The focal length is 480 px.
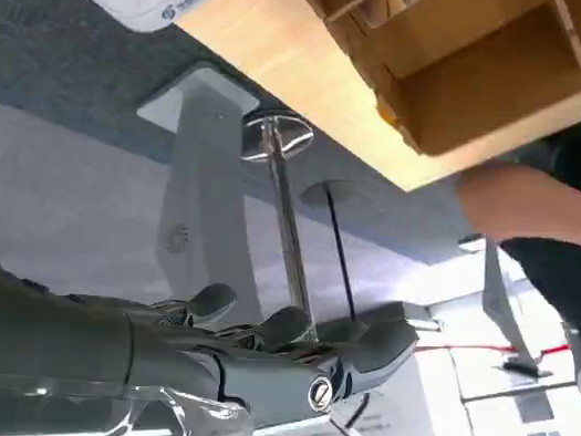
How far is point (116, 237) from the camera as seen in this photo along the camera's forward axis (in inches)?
101.48

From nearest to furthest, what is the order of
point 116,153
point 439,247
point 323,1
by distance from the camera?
point 323,1
point 116,153
point 439,247

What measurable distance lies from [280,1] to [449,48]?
4.96 inches

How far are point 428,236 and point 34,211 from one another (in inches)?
101.78

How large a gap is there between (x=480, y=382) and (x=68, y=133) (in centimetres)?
553.6

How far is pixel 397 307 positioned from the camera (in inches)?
221.59

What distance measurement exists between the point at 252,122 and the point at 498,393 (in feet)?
16.83

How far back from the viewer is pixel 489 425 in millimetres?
5501

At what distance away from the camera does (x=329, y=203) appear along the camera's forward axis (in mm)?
2499

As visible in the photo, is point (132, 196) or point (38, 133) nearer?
point (38, 133)

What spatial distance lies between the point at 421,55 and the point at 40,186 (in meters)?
1.99

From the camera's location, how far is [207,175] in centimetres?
141.2

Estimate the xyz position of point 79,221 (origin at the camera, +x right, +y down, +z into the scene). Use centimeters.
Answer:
(-104.7, 2.0, 232.5)

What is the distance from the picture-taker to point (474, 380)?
5.77 m

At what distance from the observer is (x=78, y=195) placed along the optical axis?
2077 millimetres

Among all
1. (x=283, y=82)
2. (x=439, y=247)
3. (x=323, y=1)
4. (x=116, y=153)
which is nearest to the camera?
(x=323, y=1)

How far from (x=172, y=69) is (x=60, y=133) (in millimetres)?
504

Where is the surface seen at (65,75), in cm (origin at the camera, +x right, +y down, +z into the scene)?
(-67.2, -42.4, 140.0)

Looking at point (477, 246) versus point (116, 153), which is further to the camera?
point (477, 246)

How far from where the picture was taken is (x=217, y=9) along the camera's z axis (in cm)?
34.4

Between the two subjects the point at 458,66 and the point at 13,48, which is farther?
the point at 13,48

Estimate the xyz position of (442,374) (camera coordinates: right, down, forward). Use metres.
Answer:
(1.806, 1.879, 5.775)

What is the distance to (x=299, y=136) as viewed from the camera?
1932 millimetres
